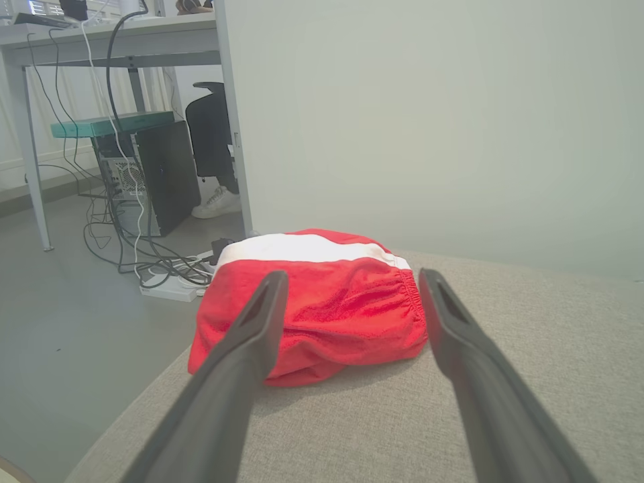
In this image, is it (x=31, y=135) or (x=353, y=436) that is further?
(x=31, y=135)

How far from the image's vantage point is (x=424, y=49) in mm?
646

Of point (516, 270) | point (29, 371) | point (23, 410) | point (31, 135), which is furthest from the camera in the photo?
point (31, 135)

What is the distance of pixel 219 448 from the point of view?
0.201 feet

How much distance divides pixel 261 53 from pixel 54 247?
1.481 m

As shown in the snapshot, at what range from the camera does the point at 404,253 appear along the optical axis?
0.538 meters

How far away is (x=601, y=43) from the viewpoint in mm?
527

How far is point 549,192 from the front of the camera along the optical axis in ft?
2.127

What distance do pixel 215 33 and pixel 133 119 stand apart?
77.2 cm

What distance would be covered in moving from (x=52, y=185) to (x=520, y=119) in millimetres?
2656

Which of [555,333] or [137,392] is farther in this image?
[137,392]

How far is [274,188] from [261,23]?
0.370m

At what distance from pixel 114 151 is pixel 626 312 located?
5.674 ft

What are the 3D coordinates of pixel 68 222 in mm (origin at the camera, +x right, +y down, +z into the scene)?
(-1386, -103, 1929)

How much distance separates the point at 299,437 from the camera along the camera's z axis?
0.246 metres

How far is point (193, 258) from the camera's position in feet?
4.667

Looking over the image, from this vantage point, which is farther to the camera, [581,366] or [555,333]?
[555,333]

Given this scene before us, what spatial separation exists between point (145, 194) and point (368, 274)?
1498 mm

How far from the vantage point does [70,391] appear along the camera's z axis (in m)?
0.853

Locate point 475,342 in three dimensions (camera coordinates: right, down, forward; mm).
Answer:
(36, 23, 72)

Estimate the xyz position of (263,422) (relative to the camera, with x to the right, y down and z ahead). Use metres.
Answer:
(-0.047, 0.145, 0.263)

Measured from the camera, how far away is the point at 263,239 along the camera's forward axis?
1.005 ft

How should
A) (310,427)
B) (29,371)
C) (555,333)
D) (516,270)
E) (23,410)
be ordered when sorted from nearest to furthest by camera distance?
1. (310,427)
2. (555,333)
3. (516,270)
4. (23,410)
5. (29,371)
